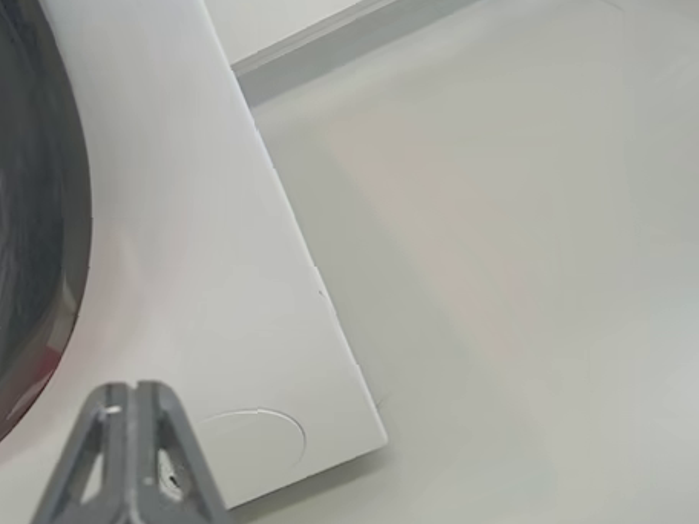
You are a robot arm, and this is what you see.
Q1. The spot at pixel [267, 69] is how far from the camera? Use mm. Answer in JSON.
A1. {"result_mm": 1132}

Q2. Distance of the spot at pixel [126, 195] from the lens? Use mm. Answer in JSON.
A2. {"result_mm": 407}

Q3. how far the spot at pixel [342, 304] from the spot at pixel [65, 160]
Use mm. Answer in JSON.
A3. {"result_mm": 468}

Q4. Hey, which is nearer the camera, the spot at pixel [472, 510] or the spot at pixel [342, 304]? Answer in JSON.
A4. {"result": "spot at pixel [472, 510]"}

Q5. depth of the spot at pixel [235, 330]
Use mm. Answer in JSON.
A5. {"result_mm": 486}

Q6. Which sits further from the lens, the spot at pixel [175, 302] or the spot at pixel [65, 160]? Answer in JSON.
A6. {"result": "spot at pixel [175, 302]"}

